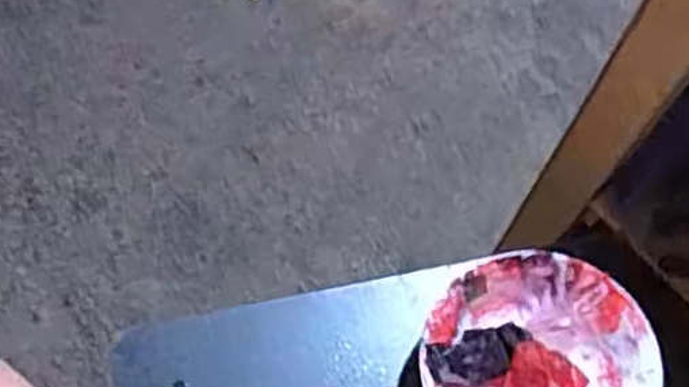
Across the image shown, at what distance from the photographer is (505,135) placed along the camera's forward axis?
150.3 cm

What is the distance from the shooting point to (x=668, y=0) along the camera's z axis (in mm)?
550

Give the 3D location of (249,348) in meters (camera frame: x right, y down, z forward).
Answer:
(-0.069, 0.113, 0.650)

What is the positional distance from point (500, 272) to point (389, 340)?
0.09 m

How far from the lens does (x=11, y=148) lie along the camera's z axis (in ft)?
4.93

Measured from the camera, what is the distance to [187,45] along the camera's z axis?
1.60m

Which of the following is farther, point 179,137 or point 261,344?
point 179,137

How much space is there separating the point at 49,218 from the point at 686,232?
3.392 feet

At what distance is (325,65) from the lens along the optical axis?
1.60 m

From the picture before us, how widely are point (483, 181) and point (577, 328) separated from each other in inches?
32.57

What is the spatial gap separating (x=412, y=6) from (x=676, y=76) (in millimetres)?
1113

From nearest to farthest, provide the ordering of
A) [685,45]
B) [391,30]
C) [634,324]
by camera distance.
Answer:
[685,45]
[634,324]
[391,30]

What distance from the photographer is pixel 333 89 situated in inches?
62.14

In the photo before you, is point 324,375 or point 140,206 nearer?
point 324,375

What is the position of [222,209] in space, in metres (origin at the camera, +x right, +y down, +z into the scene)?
(-0.197, 0.026, 1.456)

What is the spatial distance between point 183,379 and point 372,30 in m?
1.09

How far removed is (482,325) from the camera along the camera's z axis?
64.7 centimetres

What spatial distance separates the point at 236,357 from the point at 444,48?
1068mm

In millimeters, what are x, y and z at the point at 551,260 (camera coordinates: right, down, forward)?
(143, 47, 626)

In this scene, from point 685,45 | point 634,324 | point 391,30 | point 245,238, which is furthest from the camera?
point 391,30

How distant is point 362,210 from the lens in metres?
1.45

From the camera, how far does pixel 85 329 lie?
1375 mm

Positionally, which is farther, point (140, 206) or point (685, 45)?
point (140, 206)
